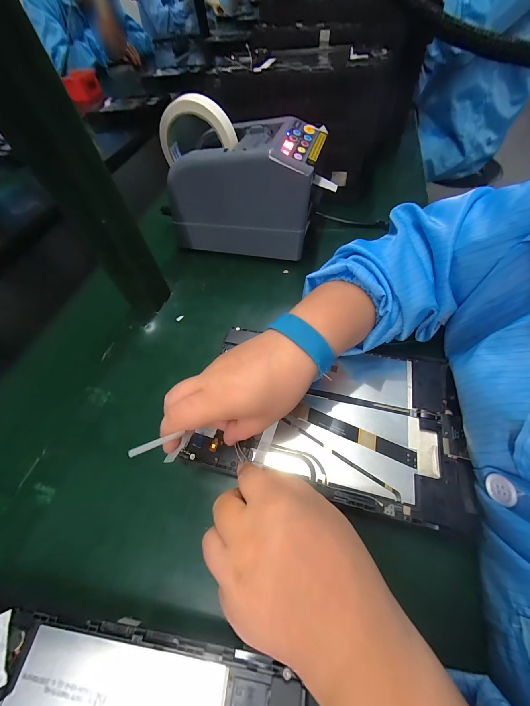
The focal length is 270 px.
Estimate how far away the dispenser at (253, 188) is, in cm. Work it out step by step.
Endpoints: (160, 144), (313, 178)
Real span ≈ 20.9 cm
Span in pixels = √((313 − 160)² + (178 − 144)²) = 157 px
Depth = focal length × real span / span in pixels = 270 × 20.9 / 157 = 35.9 cm
